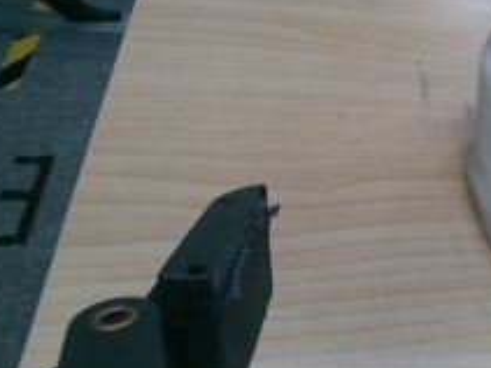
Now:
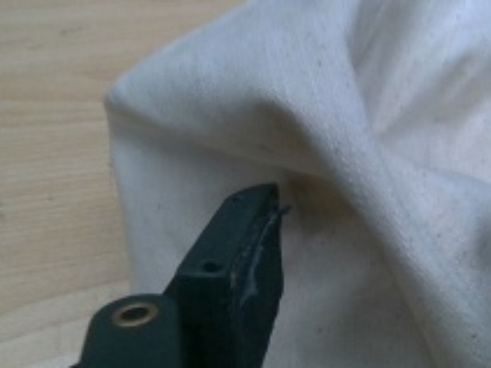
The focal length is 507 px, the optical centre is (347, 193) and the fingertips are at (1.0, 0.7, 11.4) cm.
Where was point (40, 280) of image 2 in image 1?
[381, 165]
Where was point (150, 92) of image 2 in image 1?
out of view
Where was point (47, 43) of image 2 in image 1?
[356, 5]
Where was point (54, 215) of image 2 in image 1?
[384, 121]
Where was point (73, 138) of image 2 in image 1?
[389, 72]
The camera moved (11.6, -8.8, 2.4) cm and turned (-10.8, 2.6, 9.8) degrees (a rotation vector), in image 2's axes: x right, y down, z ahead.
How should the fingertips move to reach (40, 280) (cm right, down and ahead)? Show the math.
Match in image 1: (381, 165)
Lens distortion: small
Without the rotation = (381, 165) rotated by (10.8, -2.6, -9.8) degrees = (345, 64)
Disparity in x = 345 - 40 = 305 px
Pixels from centre = 345 - 347 = -2 px
Depth = (focal length * move right - pixels from centre * move ahead) / disparity = (507 * 11.6 - (-2) * 2.4) / 305 = (5881.2 - (-4.8)) / 305 = 5886 / 305 = 19.3 cm
Right of the camera = (x - centre x) * depth / focal length = (40 - 347) * 19.3 / 507 = -11.7 cm
Down from the camera = (y - centre y) * depth / focal length = (280 - 193) * 19.3 / 507 = 3.3 cm
Offset = (right, down, depth) - fingertips = (-11.7, 3.3, 19.3) - (1.0, 0.7, 11.4) = (-12.7, 2.6, 7.9) cm
Between the fingers? no
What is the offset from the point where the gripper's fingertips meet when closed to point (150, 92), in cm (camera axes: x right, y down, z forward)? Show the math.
Match in image 1: out of view, so can't triangulate
Depth by eye ~ 10.1 cm
Right of the camera = (x - centre x) * depth / focal length = (150 - 347) * 10.1 / 507 = -3.9 cm
Down from the camera = (y - centre y) * depth / focal length = (92 - 193) * 10.1 / 507 = -2.0 cm
Offset = (right, down, depth) - fingertips = (-3.9, -2.0, 10.1) - (1.0, 0.7, 11.4) = (-4.9, -2.7, -1.3) cm
Between the fingers? no
